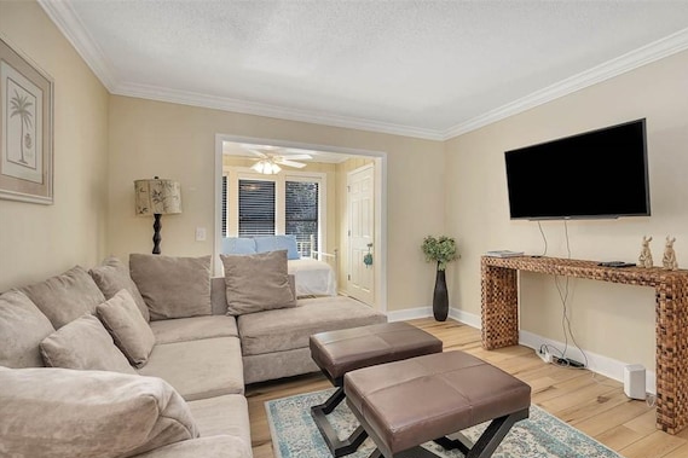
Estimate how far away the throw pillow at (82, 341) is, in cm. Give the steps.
Edge pixels: (40, 351), (127, 359)
Physical span: about 34.0 cm
Apparent span = sqrt((127 - 40)^2 + (359 - 351)^2) = 87 px
Focal length: about 360 px
Depth = focal length * physical span / apparent span = 360 * 34.0 / 87 = 140.7 cm
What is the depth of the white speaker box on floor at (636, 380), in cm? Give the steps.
Edge pixels: (635, 364), (634, 399)
Physical span: about 24.7 cm
Apparent span = sqrt((635 - 634)^2 + (399 - 364)^2) = 35 px
Depth = focal length * physical span / apparent span = 360 * 24.7 / 35 = 254.1 cm
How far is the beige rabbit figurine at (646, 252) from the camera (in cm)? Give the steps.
Edge pixels: (645, 236), (645, 268)
Physical span: about 22.4 cm
Apparent span = 268 - 236 = 32 px
Depth = focal length * physical span / apparent span = 360 * 22.4 / 32 = 252.0 cm
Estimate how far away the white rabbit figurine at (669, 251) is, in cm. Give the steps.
Edge pixels: (669, 236), (669, 270)
Physical span: about 21.9 cm
Apparent span = 270 - 236 = 34 px
Depth = focal length * physical span / apparent span = 360 * 21.9 / 34 = 231.9 cm
